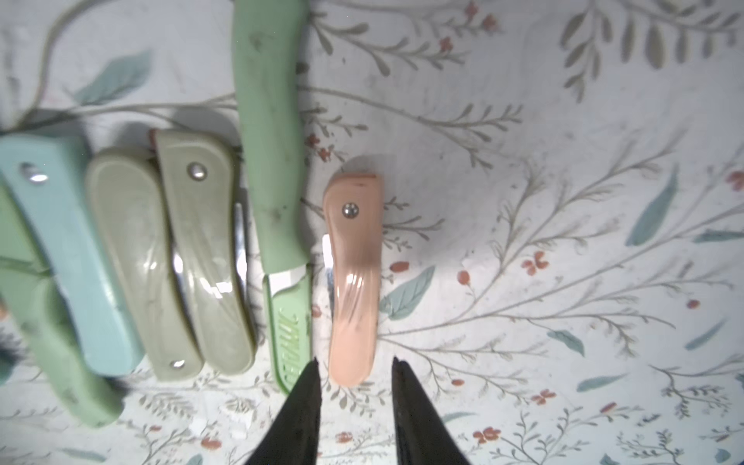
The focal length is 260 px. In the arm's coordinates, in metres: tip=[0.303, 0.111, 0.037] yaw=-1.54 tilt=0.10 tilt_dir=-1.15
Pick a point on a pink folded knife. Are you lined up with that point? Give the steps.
Pink folded knife: at (354, 274)
Where the gripper would land: (359, 333)
Error right in the picture ≈ -0.002 m
Error up in the picture ≈ 0.028 m
Picture right, in the arm's axes = (cos(yaw), sin(yaw)) = (cos(-1.54), sin(-1.54)) = (0.031, -1.000)
Picture up, in the arm's axes = (-sin(yaw), cos(yaw)) = (1.000, 0.031)
Move = error right · picture right + error up · picture up = -0.002 · (0.031, -1.000) + 0.028 · (1.000, 0.031) = (0.028, 0.003) m
New position = tip + move = (0.303, 0.111) + (0.028, 0.003) = (0.331, 0.114) m
Distance to move = √(0.028² + 0.003²) = 0.028 m
Lined up (within 0.02 m)? 0.028 ≥ 0.02, so no
